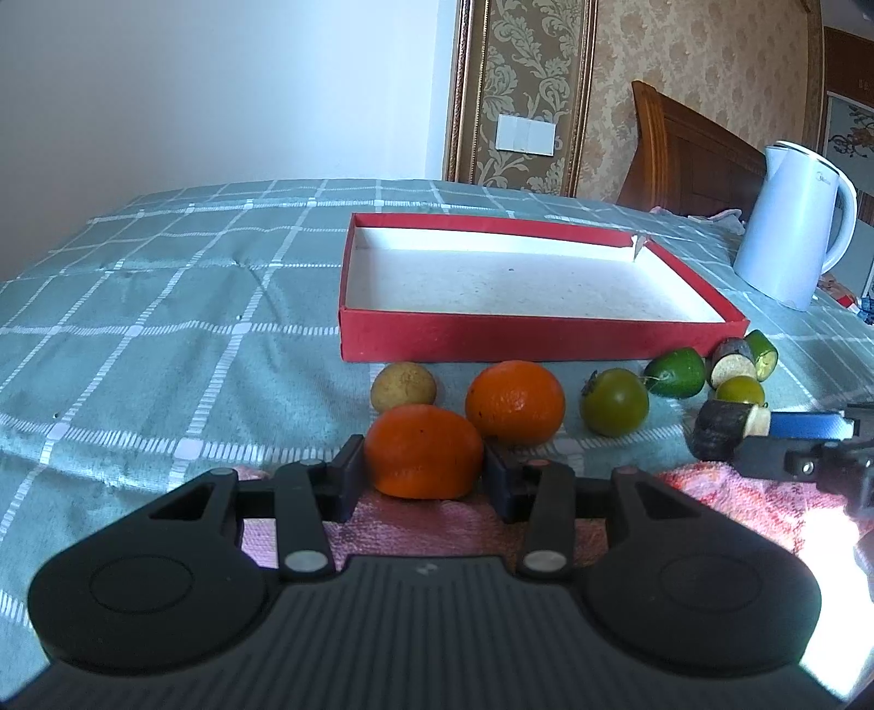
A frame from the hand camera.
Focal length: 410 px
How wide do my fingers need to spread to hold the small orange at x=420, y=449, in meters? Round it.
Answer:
0.04 meters
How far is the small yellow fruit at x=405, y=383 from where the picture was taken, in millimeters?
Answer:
182 millimeters
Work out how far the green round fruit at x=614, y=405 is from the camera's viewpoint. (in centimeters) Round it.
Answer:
18 centimeters
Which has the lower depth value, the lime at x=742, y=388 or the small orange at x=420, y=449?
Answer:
the small orange
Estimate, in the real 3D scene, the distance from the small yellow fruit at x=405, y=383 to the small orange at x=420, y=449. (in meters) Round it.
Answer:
0.06 meters
